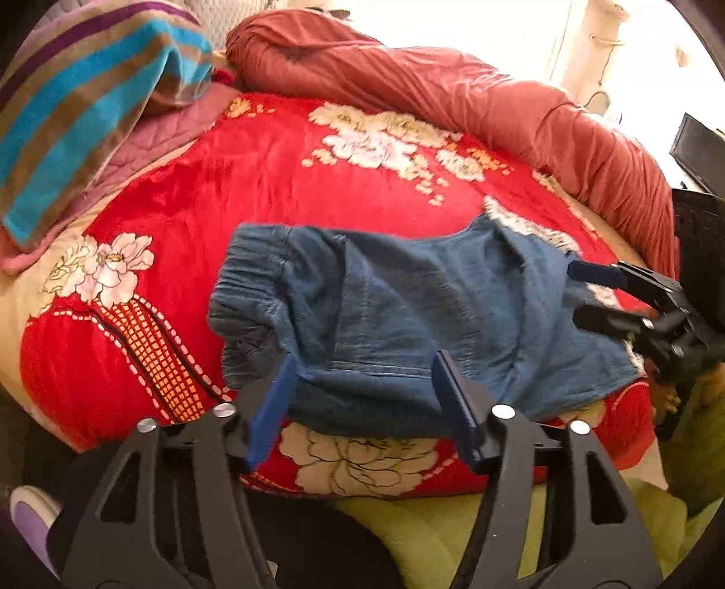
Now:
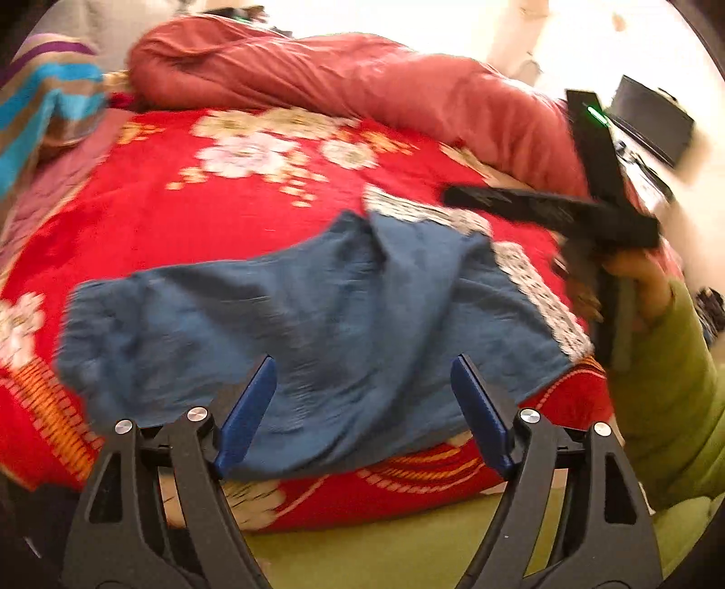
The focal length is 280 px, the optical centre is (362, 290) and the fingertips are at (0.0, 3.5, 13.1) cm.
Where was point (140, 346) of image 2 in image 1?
[326, 295]
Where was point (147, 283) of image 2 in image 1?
[330, 237]
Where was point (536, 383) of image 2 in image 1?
[613, 383]
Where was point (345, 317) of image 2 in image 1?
[494, 302]
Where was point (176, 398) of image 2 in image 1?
[371, 349]
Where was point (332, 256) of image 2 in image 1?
[482, 250]
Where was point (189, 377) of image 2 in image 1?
[383, 331]
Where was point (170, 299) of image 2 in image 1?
[357, 256]
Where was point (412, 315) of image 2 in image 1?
[545, 309]
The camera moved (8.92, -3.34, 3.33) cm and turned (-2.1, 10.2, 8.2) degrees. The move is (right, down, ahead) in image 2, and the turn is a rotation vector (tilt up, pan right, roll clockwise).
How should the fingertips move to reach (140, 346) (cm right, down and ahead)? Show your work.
Match in image 1: (326, 295)
Lens distortion: too large to triangulate
Depth ~ 13.5 cm
Right of the camera ~ -14.2 cm
Down from the camera ~ 3.6 cm
From the fingertips = (right, down, depth) - fingertips = (-14.2, 3.6, 13.5) - (0.0, 3.5, 13.1) = (-14.2, 0.1, 0.4) cm
Between the fingers? no
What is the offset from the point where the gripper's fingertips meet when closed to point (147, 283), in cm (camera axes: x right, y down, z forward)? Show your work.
Match in image 1: (330, 237)
Lens distortion: too large to triangulate
Depth ~ 15.3 cm
Right of the camera ~ -15.1 cm
Down from the camera ~ -0.5 cm
From the fingertips = (right, down, depth) - fingertips = (-15.1, -0.5, 15.3) - (0.0, 3.5, 13.1) = (-15.1, -4.0, 2.2) cm
Between the fingers? no
